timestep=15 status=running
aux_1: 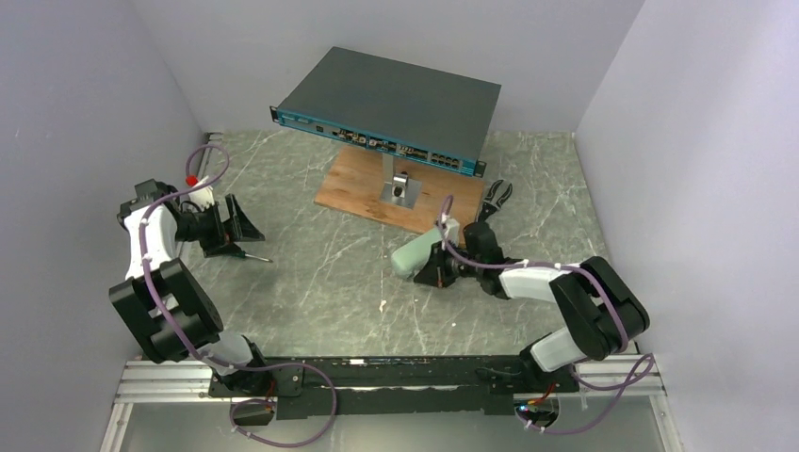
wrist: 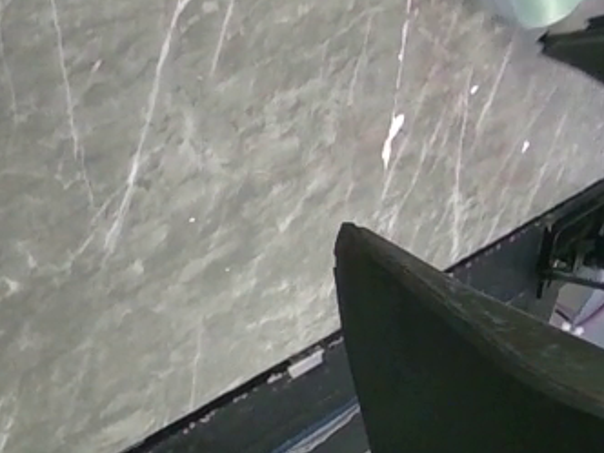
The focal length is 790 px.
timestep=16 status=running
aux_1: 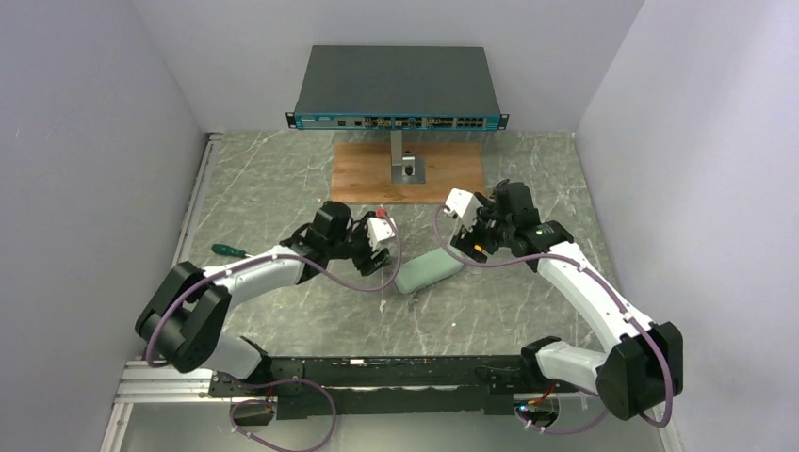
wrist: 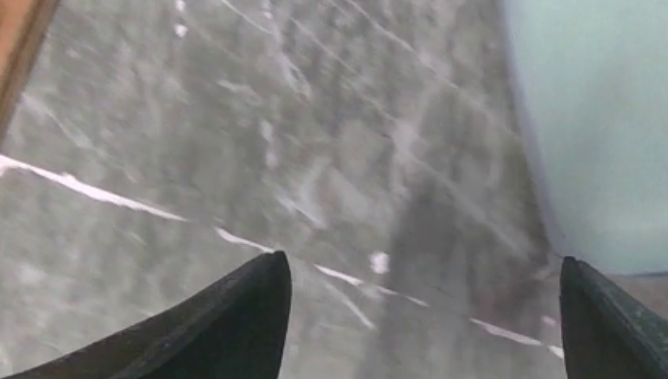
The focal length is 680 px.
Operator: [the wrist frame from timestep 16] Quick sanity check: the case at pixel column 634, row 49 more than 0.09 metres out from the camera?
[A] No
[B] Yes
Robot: B
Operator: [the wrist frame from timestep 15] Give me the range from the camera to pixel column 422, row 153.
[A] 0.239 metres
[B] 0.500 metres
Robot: B
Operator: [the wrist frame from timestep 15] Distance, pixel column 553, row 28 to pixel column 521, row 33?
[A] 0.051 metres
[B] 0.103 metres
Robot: A
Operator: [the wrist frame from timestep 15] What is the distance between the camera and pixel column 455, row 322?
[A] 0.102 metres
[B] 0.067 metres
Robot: A
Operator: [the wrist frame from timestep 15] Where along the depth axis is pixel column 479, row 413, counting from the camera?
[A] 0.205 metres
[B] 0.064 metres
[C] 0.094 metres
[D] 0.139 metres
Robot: C
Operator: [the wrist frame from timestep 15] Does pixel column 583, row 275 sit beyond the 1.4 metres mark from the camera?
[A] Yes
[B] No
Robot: B
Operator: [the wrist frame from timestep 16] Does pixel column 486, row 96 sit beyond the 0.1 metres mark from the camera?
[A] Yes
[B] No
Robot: A
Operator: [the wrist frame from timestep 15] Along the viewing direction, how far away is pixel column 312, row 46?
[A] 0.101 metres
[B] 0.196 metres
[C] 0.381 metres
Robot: C
